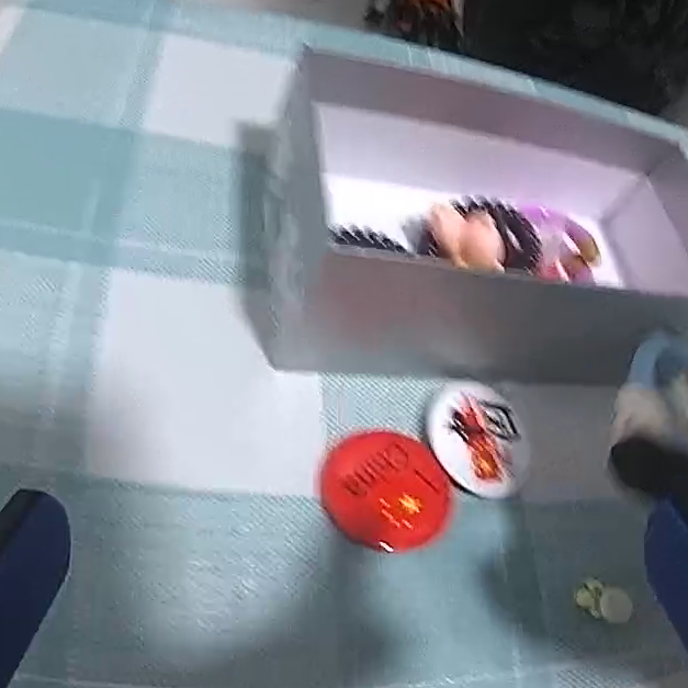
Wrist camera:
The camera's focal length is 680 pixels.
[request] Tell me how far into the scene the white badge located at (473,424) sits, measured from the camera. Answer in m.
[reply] 0.225 m
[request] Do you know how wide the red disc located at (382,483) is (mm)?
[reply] 42 mm
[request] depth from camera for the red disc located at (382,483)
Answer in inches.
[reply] 8.0 in
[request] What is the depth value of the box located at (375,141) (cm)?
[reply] 26.6 cm
